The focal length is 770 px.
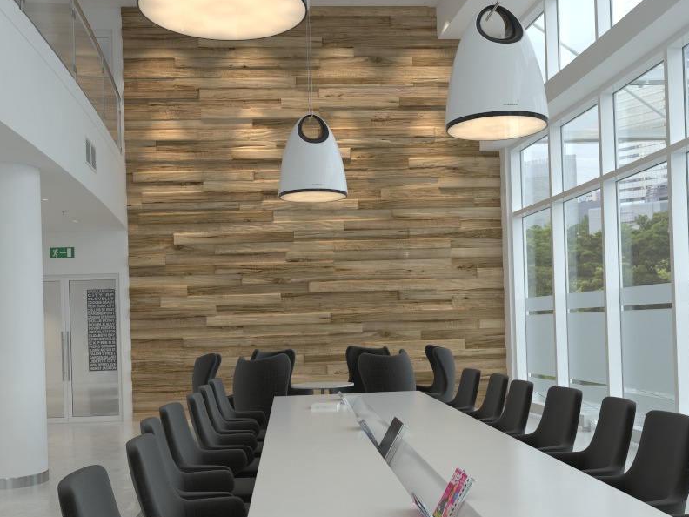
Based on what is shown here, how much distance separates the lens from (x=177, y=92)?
12.9 m

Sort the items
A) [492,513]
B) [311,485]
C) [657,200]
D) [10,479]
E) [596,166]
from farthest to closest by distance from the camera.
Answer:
[596,166] > [657,200] > [10,479] > [311,485] > [492,513]

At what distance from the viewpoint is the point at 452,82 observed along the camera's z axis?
259 inches

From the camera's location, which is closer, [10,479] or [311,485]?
[311,485]

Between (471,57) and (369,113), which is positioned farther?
(369,113)

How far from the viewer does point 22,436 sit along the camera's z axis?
7.36 metres

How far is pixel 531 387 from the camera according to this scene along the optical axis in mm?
5662

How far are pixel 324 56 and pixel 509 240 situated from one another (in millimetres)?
4310

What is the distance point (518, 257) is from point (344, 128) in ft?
11.7

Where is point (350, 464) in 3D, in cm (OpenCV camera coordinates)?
(3, 105, 386)

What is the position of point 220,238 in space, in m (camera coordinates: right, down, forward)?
(-2.01, -0.31, 12.70)

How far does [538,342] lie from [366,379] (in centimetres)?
455

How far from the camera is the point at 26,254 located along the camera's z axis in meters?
7.59

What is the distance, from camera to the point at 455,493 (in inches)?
119

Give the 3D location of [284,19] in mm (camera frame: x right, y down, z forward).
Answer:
(-315, -1268, 4244)

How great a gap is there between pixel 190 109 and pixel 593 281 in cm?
699

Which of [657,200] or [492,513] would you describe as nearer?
[492,513]

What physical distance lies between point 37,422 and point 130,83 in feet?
23.0

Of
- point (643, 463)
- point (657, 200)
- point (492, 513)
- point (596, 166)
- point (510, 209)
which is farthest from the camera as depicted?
point (510, 209)

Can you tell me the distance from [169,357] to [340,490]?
970cm

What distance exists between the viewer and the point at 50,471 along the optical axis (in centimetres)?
813

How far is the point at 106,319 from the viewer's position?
12682 mm

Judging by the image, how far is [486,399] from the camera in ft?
22.4
